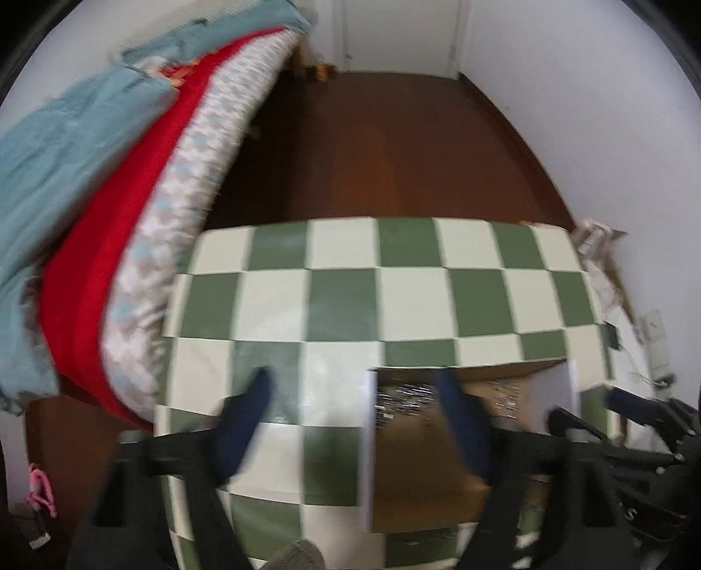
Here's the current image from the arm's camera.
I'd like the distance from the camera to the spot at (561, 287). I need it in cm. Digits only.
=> 26.9
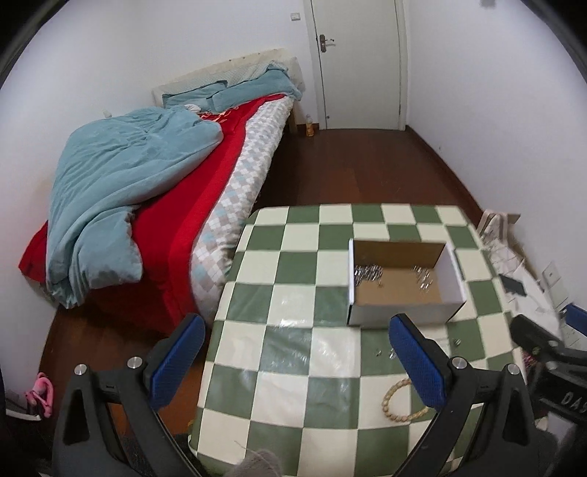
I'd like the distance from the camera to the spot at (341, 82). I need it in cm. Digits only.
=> 167.2
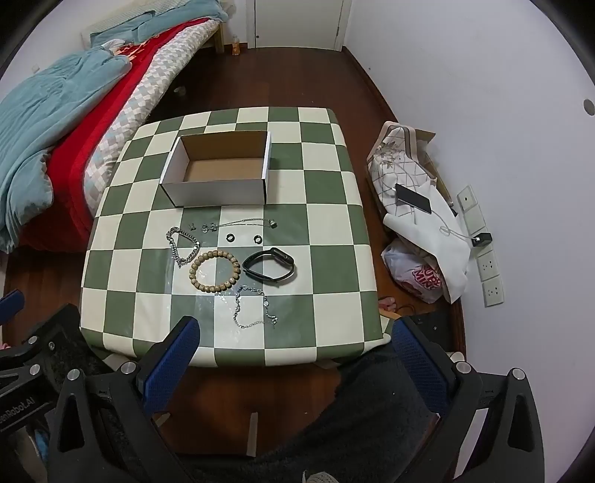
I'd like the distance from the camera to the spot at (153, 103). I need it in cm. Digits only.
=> 56.6
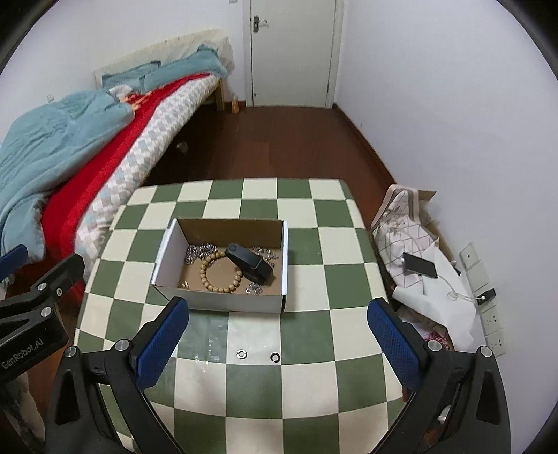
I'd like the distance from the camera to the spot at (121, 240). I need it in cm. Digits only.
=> 36.8
